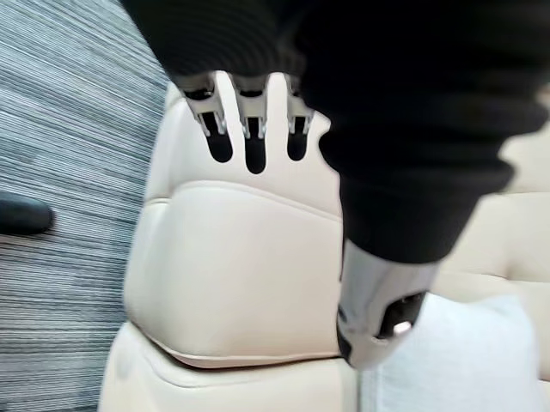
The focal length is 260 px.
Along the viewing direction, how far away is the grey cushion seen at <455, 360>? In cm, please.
About 33.1 cm.

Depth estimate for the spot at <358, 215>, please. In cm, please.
Looks like 6.7 cm.

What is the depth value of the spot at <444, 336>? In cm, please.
I'd say 33.9 cm.

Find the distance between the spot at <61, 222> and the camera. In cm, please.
49.5 cm.

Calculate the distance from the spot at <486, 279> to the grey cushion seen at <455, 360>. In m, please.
About 0.352 m apart.

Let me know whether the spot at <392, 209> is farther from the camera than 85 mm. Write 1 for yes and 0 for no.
0

